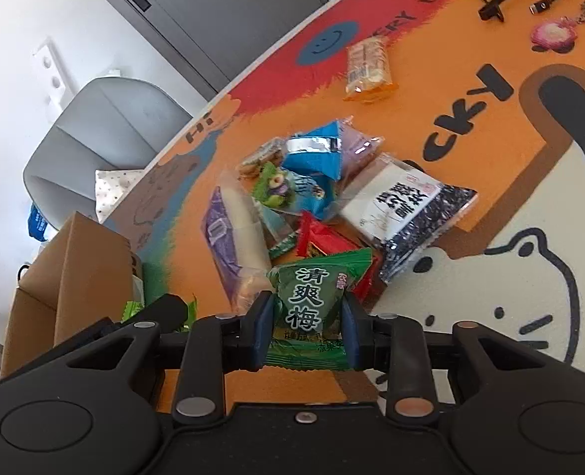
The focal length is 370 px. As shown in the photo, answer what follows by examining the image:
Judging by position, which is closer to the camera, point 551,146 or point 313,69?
point 551,146

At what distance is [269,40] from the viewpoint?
181.5cm

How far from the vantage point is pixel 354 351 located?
97 mm

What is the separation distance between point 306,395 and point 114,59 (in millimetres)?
1924

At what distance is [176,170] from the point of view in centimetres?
48.8

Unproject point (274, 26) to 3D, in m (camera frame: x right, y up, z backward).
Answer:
(-0.106, 1.135, -1.773)

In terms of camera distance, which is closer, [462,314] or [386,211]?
[462,314]

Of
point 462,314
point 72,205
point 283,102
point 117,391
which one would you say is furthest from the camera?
point 72,205

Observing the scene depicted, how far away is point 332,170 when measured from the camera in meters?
0.248

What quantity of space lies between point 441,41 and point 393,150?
0.142 m

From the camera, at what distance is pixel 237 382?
9.56 inches

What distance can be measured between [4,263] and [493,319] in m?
2.738

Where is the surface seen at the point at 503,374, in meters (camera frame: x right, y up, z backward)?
(0.041, -0.028, -0.062)

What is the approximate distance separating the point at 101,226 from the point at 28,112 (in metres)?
1.803

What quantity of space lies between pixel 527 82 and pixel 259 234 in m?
0.232

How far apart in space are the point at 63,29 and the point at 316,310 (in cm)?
199.3

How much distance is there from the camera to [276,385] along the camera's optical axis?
22.3 centimetres

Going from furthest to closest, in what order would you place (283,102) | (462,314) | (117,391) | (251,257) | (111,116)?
(111,116)
(283,102)
(251,257)
(462,314)
(117,391)

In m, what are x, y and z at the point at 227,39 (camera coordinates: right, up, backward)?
(-0.352, 1.034, -1.733)

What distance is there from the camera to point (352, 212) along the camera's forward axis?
22.6cm

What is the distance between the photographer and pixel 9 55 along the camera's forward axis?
1316mm

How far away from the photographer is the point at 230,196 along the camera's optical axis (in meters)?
0.295

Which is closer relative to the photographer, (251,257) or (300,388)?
(300,388)
